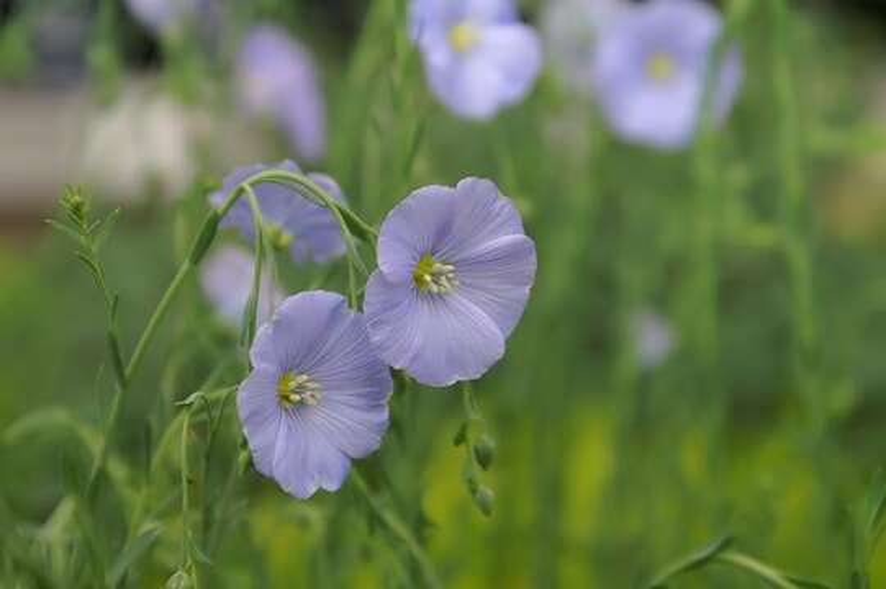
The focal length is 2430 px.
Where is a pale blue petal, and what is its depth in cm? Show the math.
Pixel: (431, 332)
Edges: (364, 303), (497, 360)
Size in pixels = sqrt((497 - 364)^2 + (360 - 303)^2) = 145 px
Physical size ≈ 2.1 cm
Depth = focal length * physical size / size in pixels = 2430 * 2.1 / 145 = 35.2 cm
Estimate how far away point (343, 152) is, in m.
0.526
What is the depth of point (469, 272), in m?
0.357
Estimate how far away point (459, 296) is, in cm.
35.5
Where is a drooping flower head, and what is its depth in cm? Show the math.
Pixel: (449, 282)
Edges: (420, 380), (479, 180)
Size in pixels = sqrt((479 - 420)^2 + (380 - 180)^2) = 209 px
Physical size ≈ 3.0 cm
Depth = focal length * physical size / size in pixels = 2430 * 3.0 / 209 = 34.9 cm
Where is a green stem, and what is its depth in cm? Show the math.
Pixel: (194, 262)
Edges: (85, 494), (308, 180)
Size in pixels = sqrt((308 - 85)^2 + (494 - 180)^2) = 385 px
Physical size ≈ 5.6 cm
Depth = focal length * physical size / size in pixels = 2430 * 5.6 / 385 = 35.3 cm
